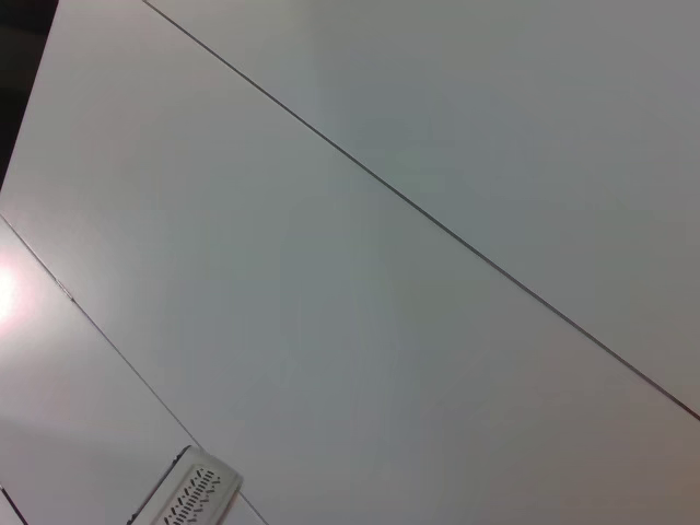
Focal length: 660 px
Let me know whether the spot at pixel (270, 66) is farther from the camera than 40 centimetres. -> Yes.
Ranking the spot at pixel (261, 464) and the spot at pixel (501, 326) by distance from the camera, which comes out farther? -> The spot at pixel (261, 464).
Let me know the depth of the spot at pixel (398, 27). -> 62.1 centimetres.
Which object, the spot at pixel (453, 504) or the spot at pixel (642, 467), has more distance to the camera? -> The spot at pixel (453, 504).
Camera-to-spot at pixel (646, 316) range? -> 51.5 centimetres.
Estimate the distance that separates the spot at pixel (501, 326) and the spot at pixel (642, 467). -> 15.2 centimetres.
